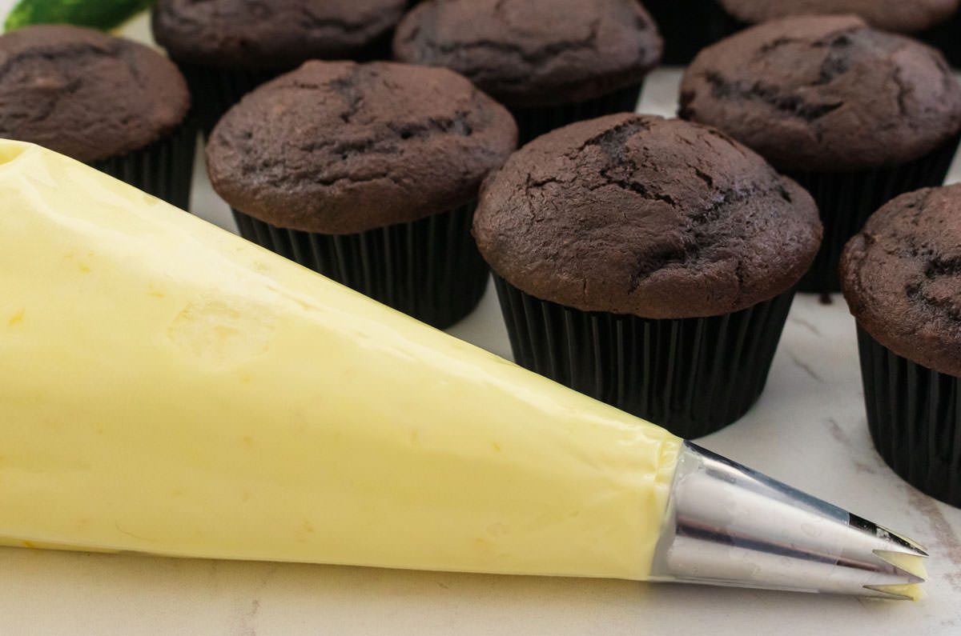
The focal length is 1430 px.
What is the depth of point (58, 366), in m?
0.251
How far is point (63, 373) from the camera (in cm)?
25.1
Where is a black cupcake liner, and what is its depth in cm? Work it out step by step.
Pixel: (649, 358)
Endpoints: (508, 334), (765, 374)
Span in pixels = √((765 − 508)² + (374 − 334)²) = 260 px
Actual span ≈ 5.3 cm
Depth = focal length × actual span ÷ span in pixels = 1430 × 5.3 ÷ 260 = 29.1 cm
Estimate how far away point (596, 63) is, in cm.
36.4
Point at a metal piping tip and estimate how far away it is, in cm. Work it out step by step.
Pixel: (775, 536)
Endpoints: (668, 510), (923, 574)
Span in pixels = √((923 − 668)² + (574 − 510)²) = 263 px
Actual span ≈ 4.6 cm
Depth = focal length × actual span ÷ span in pixels = 1430 × 4.6 ÷ 263 = 25.0 cm
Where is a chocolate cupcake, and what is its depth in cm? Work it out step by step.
Pixel: (647, 263)
Endpoints: (491, 177), (777, 338)
Span in pixels = √((777 − 491)² + (338 − 177)²) = 328 px
Actual span ≈ 6.5 cm
Depth = focal length × actual span ÷ span in pixels = 1430 × 6.5 ÷ 328 = 28.3 cm
